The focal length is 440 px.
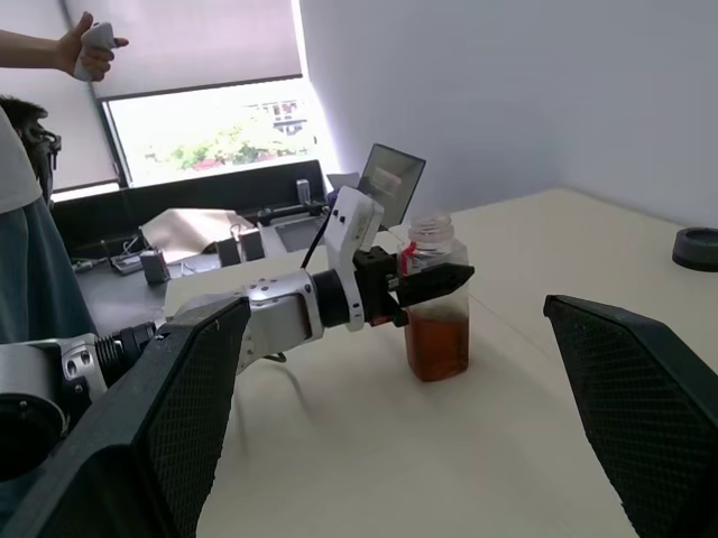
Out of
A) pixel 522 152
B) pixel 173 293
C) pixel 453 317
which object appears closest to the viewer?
pixel 453 317

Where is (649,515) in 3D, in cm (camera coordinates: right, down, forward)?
(4.7, 3.9, 6.9)

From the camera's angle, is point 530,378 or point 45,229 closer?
point 530,378

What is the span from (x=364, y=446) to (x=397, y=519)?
6.8cm

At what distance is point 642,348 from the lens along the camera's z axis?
0.072m

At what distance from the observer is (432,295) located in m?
0.387

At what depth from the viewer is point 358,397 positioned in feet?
1.349

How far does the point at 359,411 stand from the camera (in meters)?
0.395

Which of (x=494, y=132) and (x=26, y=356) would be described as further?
(x=494, y=132)

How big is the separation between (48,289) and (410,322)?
95.0 centimetres

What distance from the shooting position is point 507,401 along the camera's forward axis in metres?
0.385

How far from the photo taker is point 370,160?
115.8 centimetres

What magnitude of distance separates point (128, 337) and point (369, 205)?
21.1cm

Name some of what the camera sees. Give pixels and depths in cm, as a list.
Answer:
- drink (439, 341): 40.9 cm

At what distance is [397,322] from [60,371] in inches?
10.38

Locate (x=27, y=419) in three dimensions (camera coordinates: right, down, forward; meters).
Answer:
(-0.200, 0.093, 0.274)

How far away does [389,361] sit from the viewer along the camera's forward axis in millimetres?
454

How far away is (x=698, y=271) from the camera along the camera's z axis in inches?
21.26
